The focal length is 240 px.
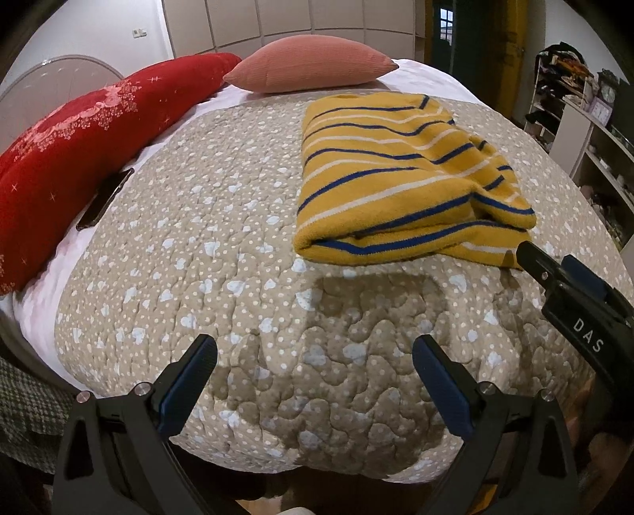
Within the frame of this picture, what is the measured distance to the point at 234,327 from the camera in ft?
0.530

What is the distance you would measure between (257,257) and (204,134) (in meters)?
0.372

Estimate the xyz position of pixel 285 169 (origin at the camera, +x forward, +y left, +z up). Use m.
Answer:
(0.273, 0.036, 0.115)

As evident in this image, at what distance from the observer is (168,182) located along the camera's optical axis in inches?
11.75

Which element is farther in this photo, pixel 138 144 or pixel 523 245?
pixel 138 144

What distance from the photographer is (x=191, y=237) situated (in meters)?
0.216

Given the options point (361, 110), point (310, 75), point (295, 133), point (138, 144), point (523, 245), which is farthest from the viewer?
point (310, 75)

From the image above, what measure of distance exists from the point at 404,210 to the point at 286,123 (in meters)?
0.325

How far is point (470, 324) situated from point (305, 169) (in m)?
0.174

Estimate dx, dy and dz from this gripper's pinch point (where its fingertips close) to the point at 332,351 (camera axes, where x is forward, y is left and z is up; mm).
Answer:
(16, -11, -19)

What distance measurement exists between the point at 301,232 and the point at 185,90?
69.2 centimetres

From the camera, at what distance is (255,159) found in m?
0.298

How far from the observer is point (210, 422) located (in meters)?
0.131

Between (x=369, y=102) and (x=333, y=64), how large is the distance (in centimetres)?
34.4

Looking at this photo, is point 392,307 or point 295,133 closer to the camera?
point 392,307

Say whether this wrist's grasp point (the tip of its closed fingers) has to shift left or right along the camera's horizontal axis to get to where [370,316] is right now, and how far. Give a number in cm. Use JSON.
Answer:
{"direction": "right", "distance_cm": 3.7}

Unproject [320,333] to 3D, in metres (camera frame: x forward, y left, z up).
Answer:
(0.153, -0.003, -0.044)

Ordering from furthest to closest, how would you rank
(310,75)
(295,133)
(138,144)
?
(310,75), (138,144), (295,133)

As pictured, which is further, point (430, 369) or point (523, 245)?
point (523, 245)

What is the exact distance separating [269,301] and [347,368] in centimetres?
7.1

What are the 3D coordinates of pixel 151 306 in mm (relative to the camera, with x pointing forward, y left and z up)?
(168, 137, -34)

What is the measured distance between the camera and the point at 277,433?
128 mm

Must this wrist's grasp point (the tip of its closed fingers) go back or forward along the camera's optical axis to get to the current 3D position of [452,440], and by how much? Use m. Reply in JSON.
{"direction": "back", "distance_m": 0.020}

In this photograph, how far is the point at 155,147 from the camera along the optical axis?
41.6 centimetres

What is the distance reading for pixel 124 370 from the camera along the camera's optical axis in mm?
141

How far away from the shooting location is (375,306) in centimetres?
15.9

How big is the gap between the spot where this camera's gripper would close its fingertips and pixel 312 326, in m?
0.026
